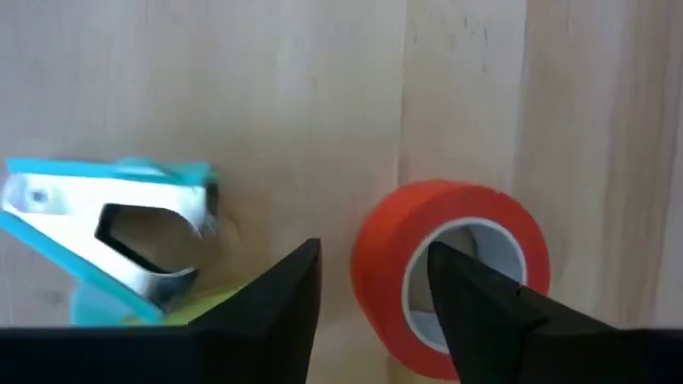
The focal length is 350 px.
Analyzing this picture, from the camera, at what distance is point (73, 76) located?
126 millimetres

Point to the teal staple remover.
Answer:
(79,219)

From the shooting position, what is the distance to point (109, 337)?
0.035 meters

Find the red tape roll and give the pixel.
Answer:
(381,265)

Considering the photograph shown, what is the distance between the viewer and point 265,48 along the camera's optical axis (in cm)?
14.1

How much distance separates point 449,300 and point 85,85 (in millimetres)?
146

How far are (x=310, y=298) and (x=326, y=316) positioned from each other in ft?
0.232

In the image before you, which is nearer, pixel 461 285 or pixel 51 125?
pixel 461 285

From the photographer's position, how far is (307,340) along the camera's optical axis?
86mm

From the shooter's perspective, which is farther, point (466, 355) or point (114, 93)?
point (114, 93)

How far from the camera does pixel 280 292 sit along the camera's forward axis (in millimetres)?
71

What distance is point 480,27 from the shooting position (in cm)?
16.0

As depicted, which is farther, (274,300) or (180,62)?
(180,62)

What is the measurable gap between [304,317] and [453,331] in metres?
0.037

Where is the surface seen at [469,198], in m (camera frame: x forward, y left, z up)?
(0.126, -0.045, -0.001)

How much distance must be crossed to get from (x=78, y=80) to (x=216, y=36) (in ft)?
0.173

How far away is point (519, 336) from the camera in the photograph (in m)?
0.059

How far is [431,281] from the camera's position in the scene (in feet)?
0.333

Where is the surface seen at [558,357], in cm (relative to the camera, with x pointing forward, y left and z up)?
(5.0, -3.1, -2.4)
